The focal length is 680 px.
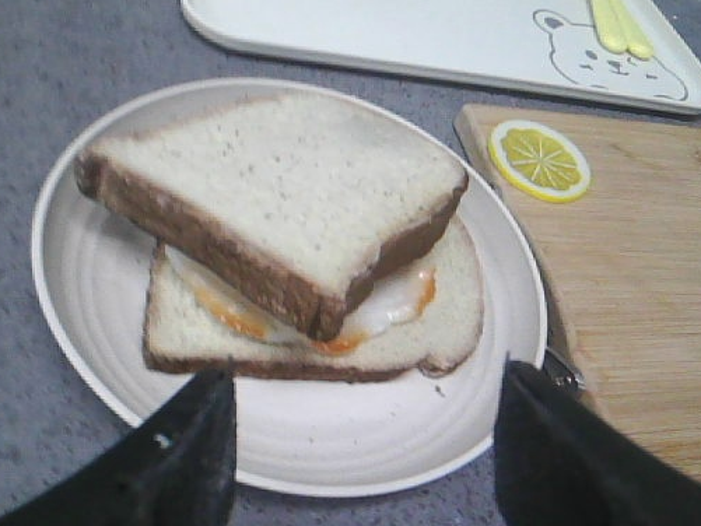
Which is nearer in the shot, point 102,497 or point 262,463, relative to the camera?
point 102,497

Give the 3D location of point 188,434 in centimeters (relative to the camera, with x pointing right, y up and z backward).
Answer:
(-2.2, -2.3, -9.3)

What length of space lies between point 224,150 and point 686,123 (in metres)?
0.36

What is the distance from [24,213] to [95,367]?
8.7 centimetres

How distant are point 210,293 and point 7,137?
0.396 ft

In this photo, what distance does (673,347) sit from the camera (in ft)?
1.01

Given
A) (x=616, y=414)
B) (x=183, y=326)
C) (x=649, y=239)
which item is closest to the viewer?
(x=183, y=326)

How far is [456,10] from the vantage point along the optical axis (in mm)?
468

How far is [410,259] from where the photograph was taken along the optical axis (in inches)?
10.09

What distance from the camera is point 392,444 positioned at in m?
0.25

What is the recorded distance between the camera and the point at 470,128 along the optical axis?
36.9cm

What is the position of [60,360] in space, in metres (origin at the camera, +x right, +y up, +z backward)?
(-0.098, -0.033, -0.236)

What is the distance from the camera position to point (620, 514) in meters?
0.08

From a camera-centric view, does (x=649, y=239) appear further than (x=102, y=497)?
Yes

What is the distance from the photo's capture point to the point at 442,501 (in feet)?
0.81

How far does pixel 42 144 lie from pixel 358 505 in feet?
0.64

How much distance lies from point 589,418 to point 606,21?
49.1 cm

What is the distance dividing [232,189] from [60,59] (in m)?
0.15

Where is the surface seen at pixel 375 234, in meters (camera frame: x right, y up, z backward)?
(0.009, 0.010, -0.234)

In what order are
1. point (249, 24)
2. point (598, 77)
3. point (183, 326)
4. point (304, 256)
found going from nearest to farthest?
point (304, 256) < point (183, 326) < point (249, 24) < point (598, 77)

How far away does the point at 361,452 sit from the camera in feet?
0.79

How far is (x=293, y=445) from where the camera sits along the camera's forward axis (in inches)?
9.31

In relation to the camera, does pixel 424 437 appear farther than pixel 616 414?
No
